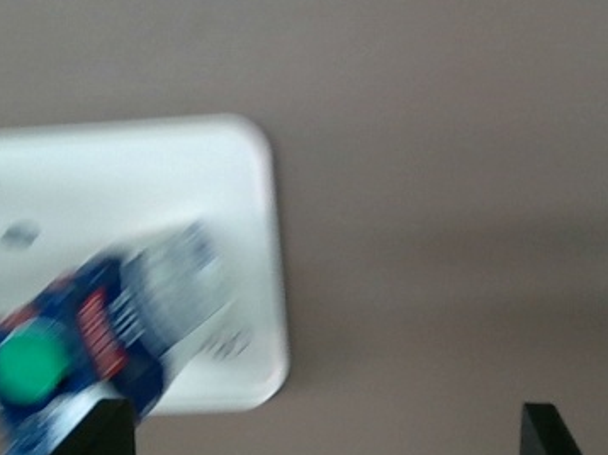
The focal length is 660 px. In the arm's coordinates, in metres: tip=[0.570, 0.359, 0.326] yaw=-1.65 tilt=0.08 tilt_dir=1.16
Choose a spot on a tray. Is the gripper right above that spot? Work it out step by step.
Tray: at (85, 179)
Going straight down, the gripper lands at: (393, 220)
Offset right in the picture: about -0.237 m
Offset up in the picture: about 0.034 m
Picture right, in the arm's axes = (cos(yaw), sin(yaw)) = (cos(-1.65), sin(-1.65)) = (-0.079, -0.997)
Picture up, in the arm's axes = (-sin(yaw), cos(yaw)) = (0.997, -0.079)
Move = offset right * picture right + offset up * picture up = -0.237 * (-0.079, -0.997) + 0.034 * (0.997, -0.079) = (0.053, 0.234) m
Target = tip + move = (0.570, 0.359) + (0.053, 0.234) = (0.623, 0.593) m
Length of the move = sqrt(0.053^2 + 0.234^2) = 0.240 m
Lined up (within 0.02 m)? 0.240 >= 0.02, so no
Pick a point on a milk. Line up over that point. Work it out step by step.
Milk: at (102, 333)
Going straight down, the gripper lands at: (393, 220)
Offset right in the picture: about -0.144 m
Offset up in the picture: about -0.032 m
Picture right, in the arm's axes = (cos(yaw), sin(yaw)) = (cos(-1.65), sin(-1.65)) = (-0.079, -0.997)
Picture up, in the arm's axes = (-sin(yaw), cos(yaw)) = (0.997, -0.079)
Move = offset right * picture right + offset up * picture up = -0.144 * (-0.079, -0.997) + (-0.032) * (0.997, -0.079) = (-0.021, 0.146) m
Target = tip + move = (0.570, 0.359) + (-0.021, 0.146) = (0.549, 0.505) m
Length of the move = sqrt((-0.021)^2 + 0.146^2) = 0.148 m
Lined up before moving (within 0.02 m)? 0.148 >= 0.02, so no
